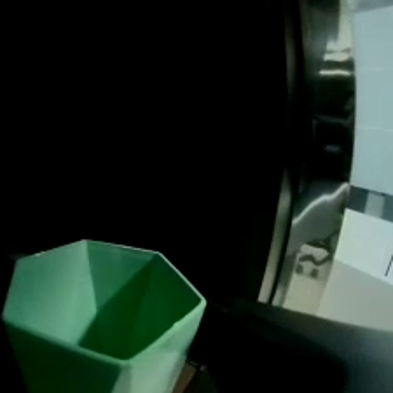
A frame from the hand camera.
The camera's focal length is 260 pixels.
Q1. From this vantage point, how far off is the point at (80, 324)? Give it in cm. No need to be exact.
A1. 13 centimetres.

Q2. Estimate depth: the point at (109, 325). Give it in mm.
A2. 136 millimetres.

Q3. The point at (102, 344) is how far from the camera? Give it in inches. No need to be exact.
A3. 5 inches.

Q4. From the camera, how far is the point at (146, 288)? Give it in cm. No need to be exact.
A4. 13 centimetres.

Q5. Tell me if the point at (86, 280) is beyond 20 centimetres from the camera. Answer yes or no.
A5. No.

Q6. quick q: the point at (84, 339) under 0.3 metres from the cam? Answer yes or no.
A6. Yes.

